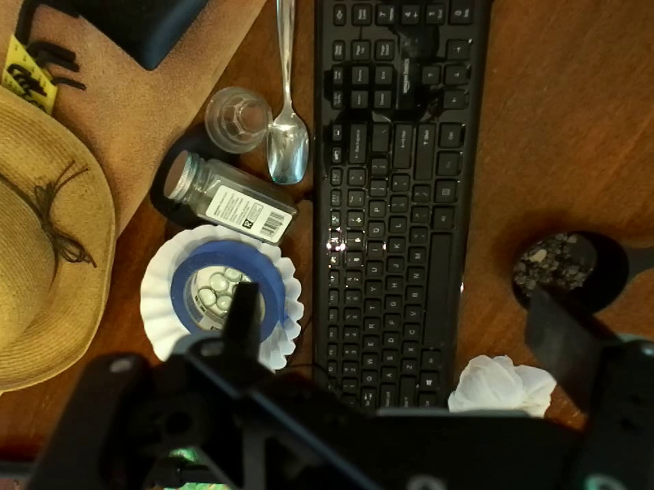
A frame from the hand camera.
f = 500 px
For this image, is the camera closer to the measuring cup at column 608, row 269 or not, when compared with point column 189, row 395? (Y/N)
N

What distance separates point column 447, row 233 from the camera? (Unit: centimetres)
About 44.6cm

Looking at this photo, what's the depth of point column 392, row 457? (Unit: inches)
About 2.9in

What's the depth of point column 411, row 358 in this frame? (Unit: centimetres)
About 48.6cm

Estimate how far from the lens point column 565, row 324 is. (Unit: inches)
About 5.6in

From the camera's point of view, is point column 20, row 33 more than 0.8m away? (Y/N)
N

